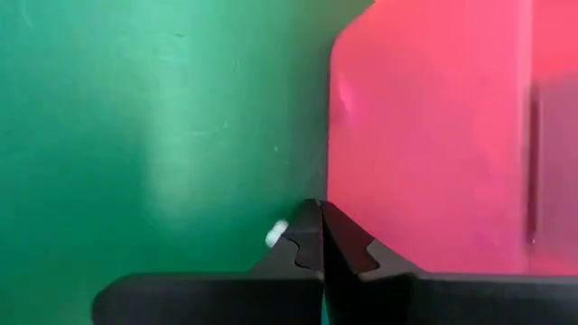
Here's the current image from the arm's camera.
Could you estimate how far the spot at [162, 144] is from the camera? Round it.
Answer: 10 cm
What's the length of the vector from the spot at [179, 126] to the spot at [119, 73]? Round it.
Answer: 2 cm
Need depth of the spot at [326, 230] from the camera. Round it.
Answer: 8 cm
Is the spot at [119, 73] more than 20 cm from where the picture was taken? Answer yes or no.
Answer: No
